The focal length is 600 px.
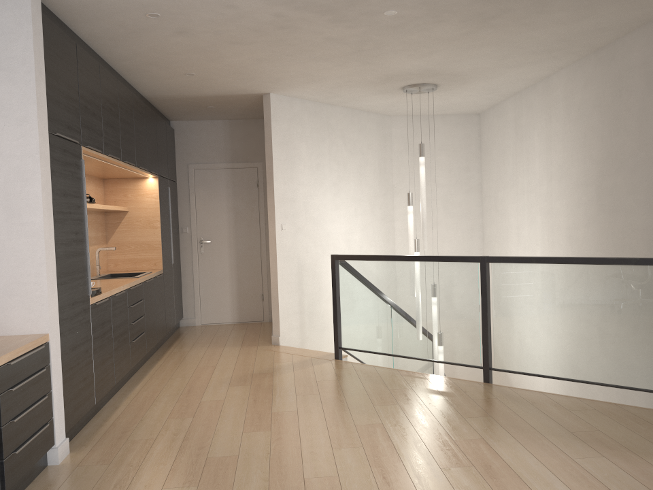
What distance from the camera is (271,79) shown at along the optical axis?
5818 mm

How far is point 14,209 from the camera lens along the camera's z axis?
133 inches

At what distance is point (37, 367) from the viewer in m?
3.24

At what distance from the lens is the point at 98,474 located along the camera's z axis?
3281 mm

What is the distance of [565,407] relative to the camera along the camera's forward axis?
13.4ft

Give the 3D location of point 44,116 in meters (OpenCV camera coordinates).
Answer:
(-1.62, -0.74, 3.47)

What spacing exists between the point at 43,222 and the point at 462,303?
3.12 metres

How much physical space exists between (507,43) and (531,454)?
3.21 metres

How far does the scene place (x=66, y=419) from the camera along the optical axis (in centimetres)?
362

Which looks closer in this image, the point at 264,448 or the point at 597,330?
the point at 264,448

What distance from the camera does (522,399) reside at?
4286 mm

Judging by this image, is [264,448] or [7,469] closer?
[7,469]

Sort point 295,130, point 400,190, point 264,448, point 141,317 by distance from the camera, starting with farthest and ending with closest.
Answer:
point 400,190 > point 295,130 > point 141,317 > point 264,448

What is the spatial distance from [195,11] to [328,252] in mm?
3697

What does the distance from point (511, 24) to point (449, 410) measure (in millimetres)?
2792

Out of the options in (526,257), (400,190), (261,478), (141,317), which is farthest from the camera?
(400,190)

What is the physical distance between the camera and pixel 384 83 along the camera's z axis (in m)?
6.14

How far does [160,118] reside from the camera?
6999 mm

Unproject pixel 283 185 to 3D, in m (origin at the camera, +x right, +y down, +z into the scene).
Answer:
(-0.46, -0.65, 6.56)

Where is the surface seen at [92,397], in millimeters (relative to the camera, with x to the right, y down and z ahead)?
(-1597, 1044, 4132)

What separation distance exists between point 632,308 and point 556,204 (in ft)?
7.17

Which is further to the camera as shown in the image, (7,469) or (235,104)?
(235,104)

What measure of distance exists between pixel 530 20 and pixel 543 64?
1.41 metres
